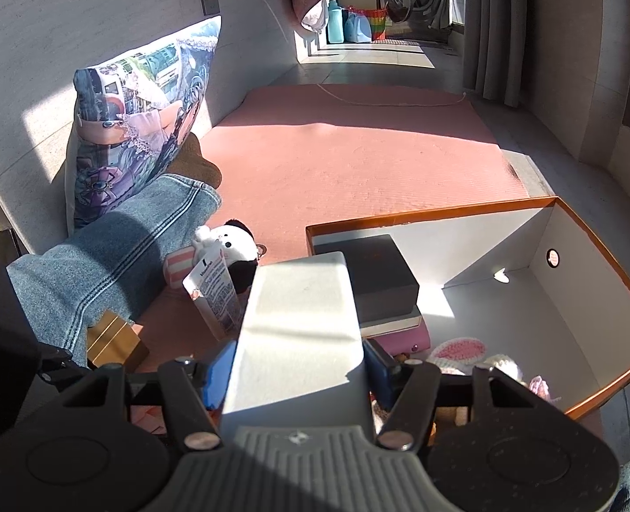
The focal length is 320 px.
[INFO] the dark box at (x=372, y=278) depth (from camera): 10.2 in
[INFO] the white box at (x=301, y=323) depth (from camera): 5.2 in
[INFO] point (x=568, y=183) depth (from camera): 21.8 in
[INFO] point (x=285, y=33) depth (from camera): 51.1 in
